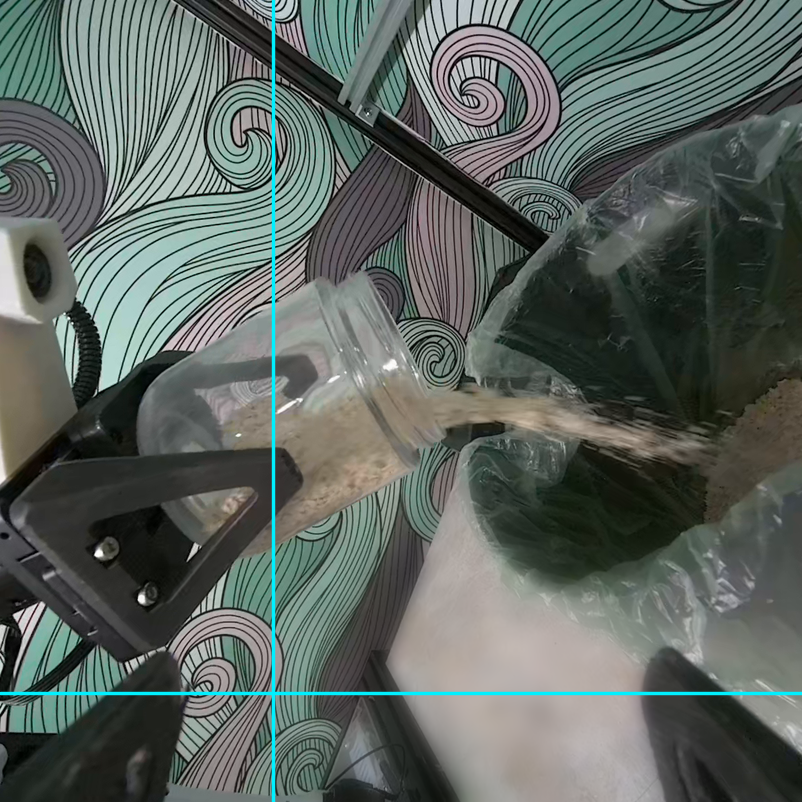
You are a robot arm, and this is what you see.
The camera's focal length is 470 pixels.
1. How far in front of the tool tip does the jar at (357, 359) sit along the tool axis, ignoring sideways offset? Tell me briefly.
That'd be 87 mm.
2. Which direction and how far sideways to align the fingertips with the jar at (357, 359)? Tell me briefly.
16 mm to the left or so.
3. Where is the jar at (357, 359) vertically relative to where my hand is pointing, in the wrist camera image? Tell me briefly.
Go 31 mm up.
